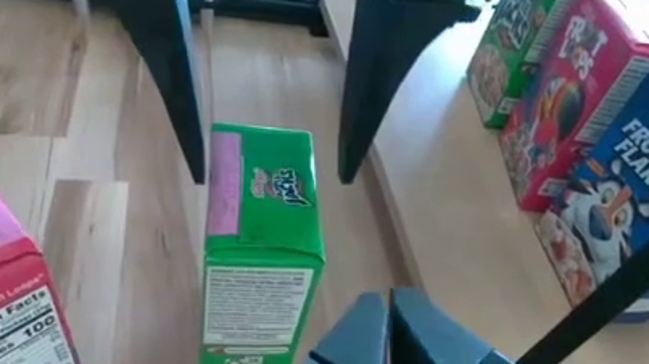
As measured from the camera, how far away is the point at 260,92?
442 mm

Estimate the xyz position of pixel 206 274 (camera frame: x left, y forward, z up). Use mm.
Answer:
(41, 181, -32)

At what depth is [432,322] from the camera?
0.08 meters

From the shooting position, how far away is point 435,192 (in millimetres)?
332

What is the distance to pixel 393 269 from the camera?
33.7cm

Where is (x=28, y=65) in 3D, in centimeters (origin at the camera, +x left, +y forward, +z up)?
(22.4, 40.6, 8.8)

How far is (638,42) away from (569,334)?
0.16 meters

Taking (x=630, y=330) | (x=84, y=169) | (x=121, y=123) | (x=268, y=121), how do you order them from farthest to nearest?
(x=268, y=121)
(x=121, y=123)
(x=84, y=169)
(x=630, y=330)

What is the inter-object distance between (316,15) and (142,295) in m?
0.34

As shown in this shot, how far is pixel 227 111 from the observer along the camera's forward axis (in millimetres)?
415

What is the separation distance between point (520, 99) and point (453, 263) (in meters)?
0.13

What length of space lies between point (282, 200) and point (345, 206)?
6.92 inches

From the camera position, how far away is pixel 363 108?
18.8cm

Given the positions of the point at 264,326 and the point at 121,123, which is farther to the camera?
the point at 121,123

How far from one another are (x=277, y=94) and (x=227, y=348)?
10.50 inches

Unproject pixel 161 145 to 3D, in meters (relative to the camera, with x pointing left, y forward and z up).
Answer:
(0.114, 0.374, 0.025)

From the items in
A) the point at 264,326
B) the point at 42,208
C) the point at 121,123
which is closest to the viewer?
the point at 264,326

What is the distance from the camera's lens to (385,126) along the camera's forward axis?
1.214 feet

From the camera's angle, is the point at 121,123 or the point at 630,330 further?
the point at 121,123

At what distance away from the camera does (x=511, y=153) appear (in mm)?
356

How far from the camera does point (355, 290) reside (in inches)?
12.61

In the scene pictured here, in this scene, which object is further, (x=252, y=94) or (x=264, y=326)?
(x=252, y=94)

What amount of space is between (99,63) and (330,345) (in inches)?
16.15
